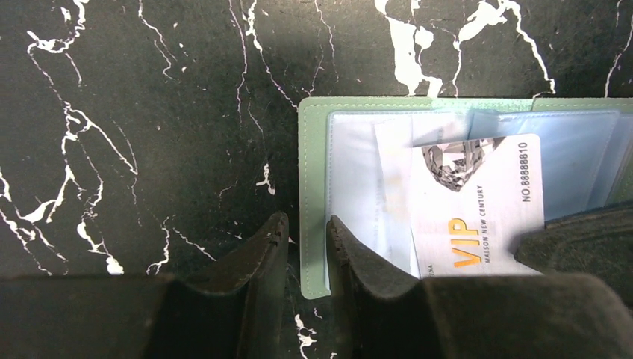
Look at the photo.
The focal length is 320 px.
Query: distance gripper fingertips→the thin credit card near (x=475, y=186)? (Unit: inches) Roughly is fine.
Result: 3
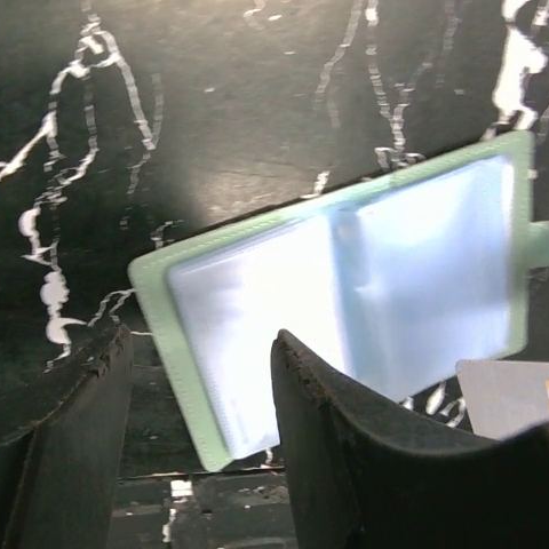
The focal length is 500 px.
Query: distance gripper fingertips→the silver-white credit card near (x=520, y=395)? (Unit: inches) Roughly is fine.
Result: 4
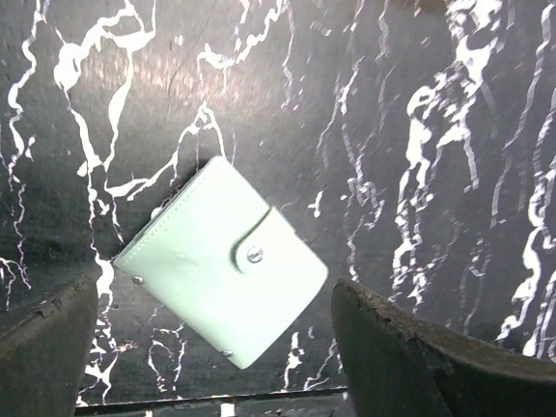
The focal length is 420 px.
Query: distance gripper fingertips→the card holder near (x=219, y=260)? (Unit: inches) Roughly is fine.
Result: 3
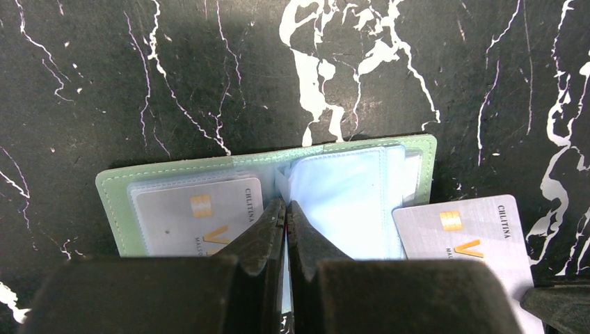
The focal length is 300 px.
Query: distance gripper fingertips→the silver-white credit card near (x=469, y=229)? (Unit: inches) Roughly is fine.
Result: 4
